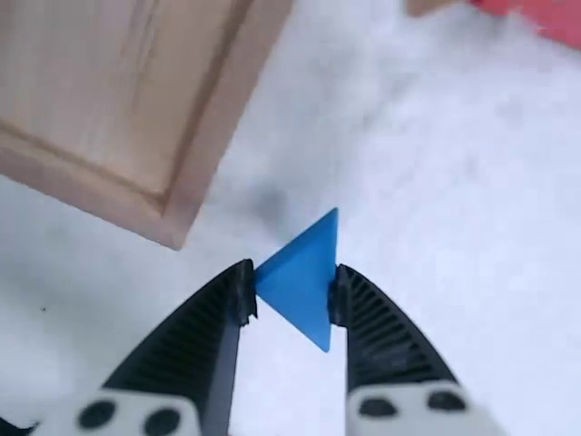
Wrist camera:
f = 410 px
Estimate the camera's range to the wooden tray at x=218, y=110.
About 0.116 meters.
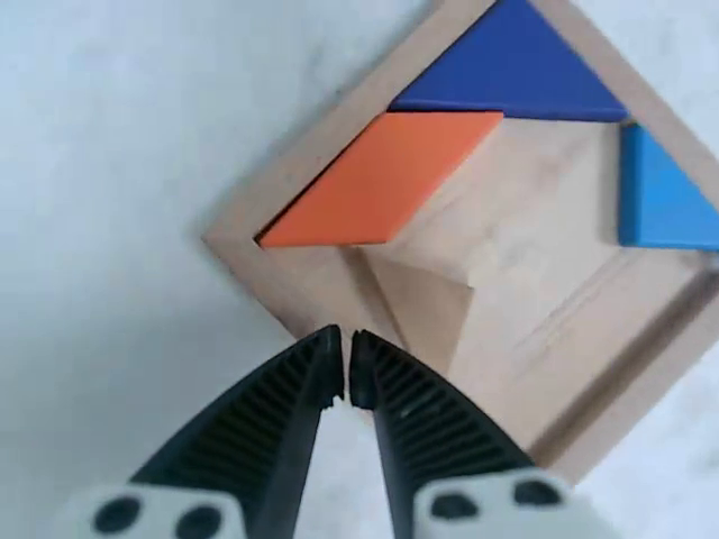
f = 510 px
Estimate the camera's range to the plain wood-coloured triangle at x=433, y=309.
About 0.154 meters.
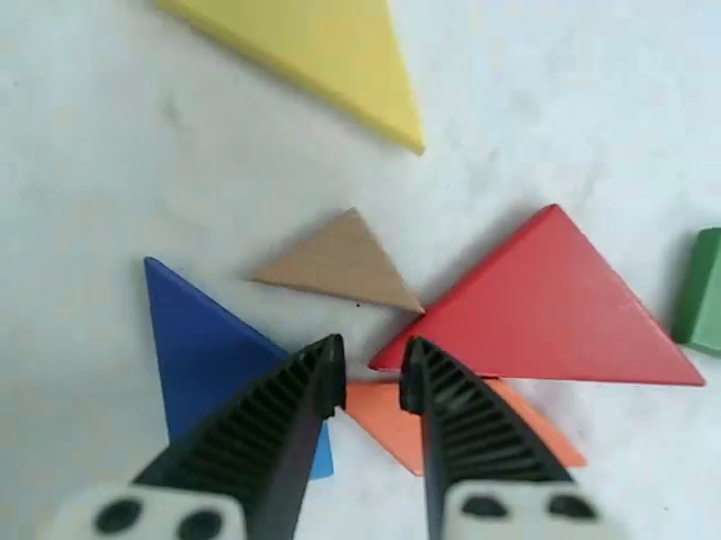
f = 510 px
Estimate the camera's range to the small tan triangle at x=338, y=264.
About 0.146 meters.
